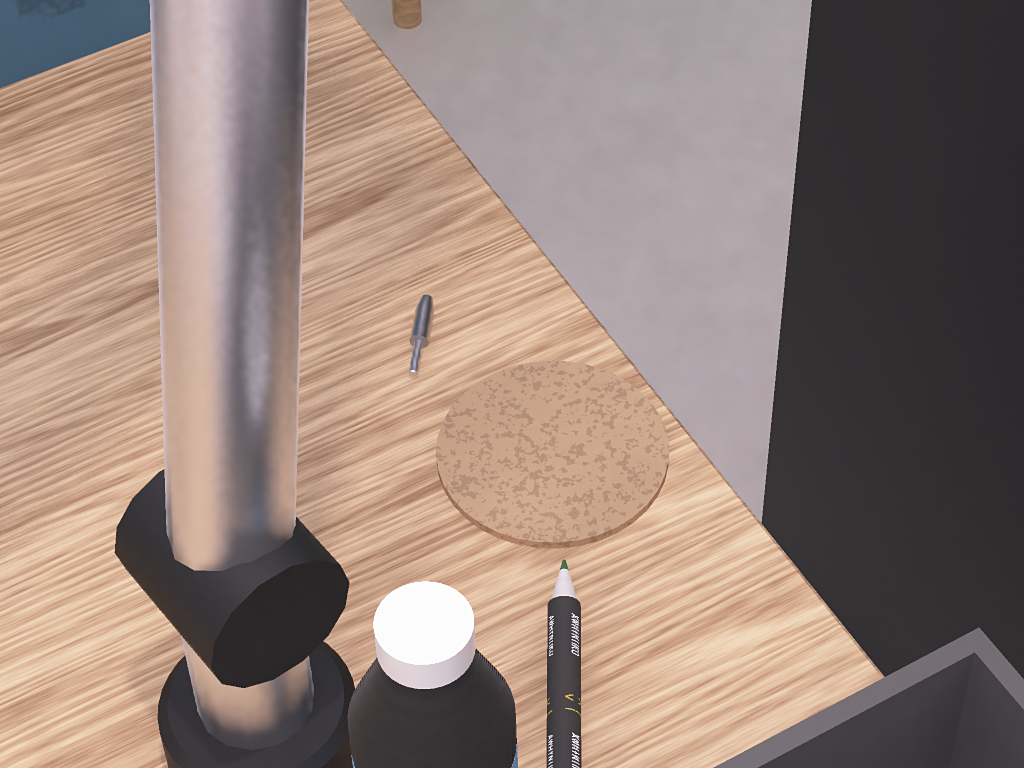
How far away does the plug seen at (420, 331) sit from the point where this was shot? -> 100.4 centimeters
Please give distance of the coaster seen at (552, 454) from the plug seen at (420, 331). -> 8.4 centimeters
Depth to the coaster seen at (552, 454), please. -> 96.6 centimeters
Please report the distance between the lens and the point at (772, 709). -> 89.0 centimeters
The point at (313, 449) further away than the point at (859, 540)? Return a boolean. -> false
